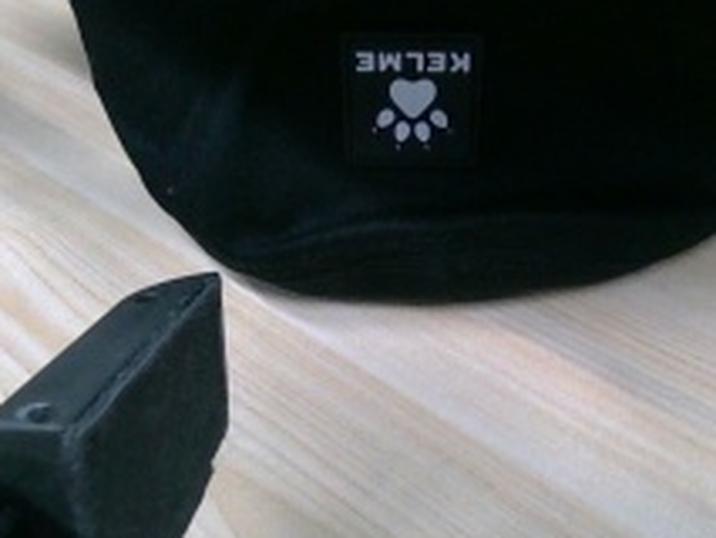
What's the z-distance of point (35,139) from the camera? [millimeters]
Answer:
249
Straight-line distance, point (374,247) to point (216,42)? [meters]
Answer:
0.057
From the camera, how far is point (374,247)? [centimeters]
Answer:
17.3
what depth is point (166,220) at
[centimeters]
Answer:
21.3
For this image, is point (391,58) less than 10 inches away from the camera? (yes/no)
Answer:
yes
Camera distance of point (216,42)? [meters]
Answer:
0.159
